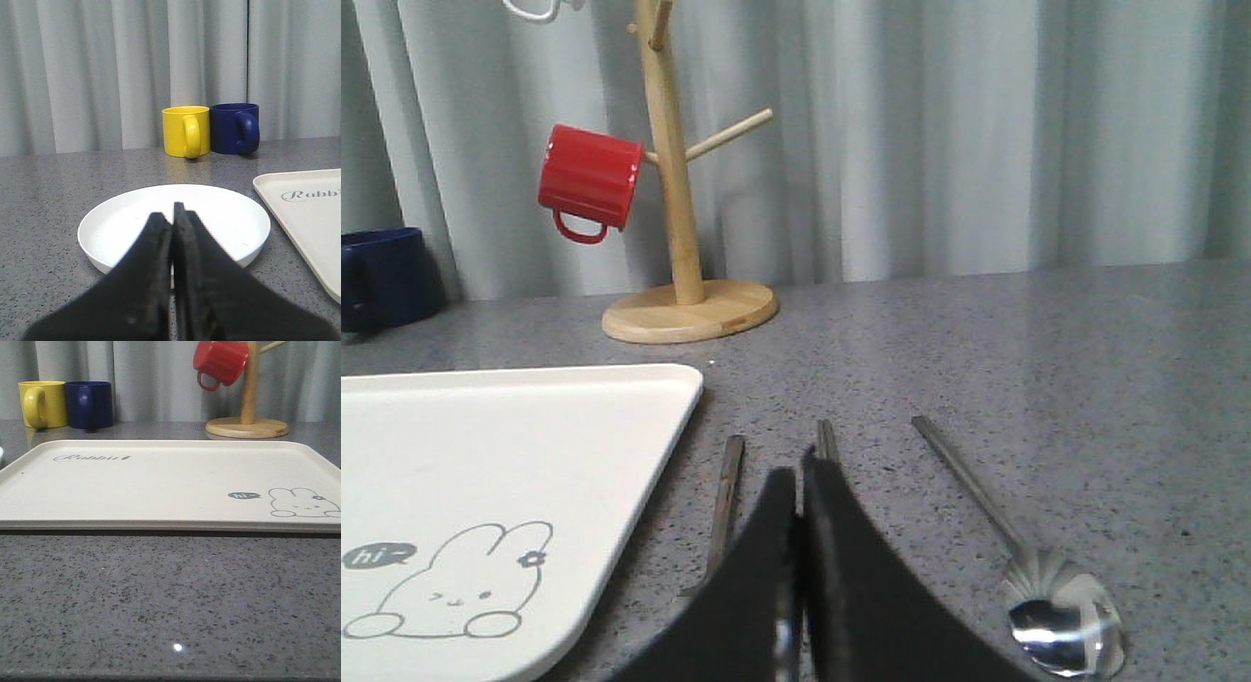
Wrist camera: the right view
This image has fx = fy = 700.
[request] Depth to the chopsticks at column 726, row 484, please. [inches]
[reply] Around 13 inches.
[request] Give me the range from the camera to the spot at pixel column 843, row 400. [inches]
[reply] I'd estimate 17 inches.
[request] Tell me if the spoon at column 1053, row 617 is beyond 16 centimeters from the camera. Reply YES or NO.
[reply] YES
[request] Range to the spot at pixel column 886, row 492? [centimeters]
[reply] The spot at pixel column 886, row 492 sits about 32 centimeters away.
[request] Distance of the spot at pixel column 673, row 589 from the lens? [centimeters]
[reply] Somewhere near 27 centimeters.
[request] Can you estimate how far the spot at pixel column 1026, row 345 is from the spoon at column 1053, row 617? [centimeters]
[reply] ~27 centimeters
